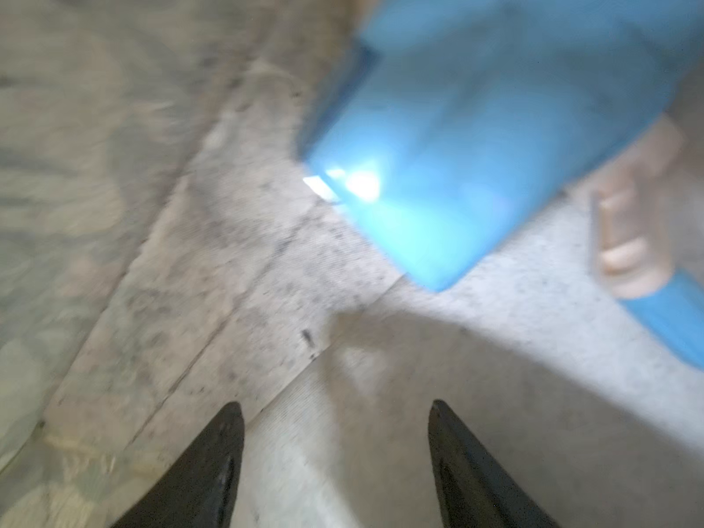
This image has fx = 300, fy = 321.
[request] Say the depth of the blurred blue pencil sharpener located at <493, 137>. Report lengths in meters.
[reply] 0.068 m
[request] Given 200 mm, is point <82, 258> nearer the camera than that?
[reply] Yes
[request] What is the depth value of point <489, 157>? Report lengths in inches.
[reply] 2.7 in
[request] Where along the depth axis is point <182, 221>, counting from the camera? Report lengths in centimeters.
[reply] 13.3 cm
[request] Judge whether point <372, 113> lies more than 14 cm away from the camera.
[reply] No
